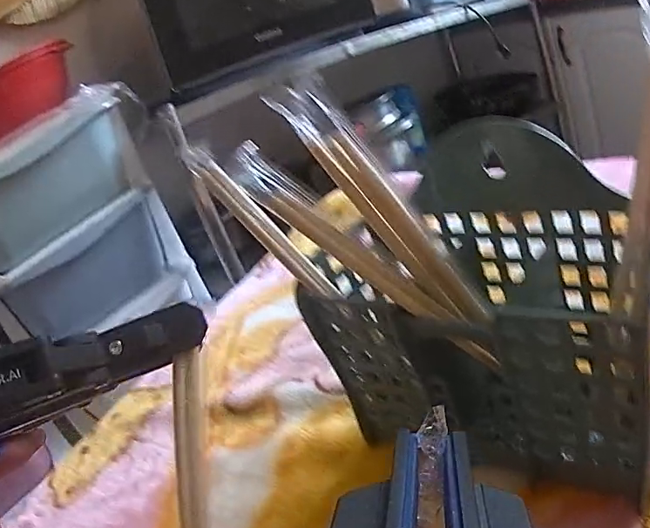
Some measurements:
Quick one: depth of pixel (321, 327) (millimeters)? Answer: 280
Report the depth value at pixel (387, 227). (Unit: millimeters) Answer: 213
Pixel (200, 202) is how far from the camera (millimeters)? Answer: 870
which is deeper pixel (150, 483) or pixel (598, 81) Answer: pixel (598, 81)
What distance is pixel (93, 235) from the camera at (millimeters)? Answer: 794
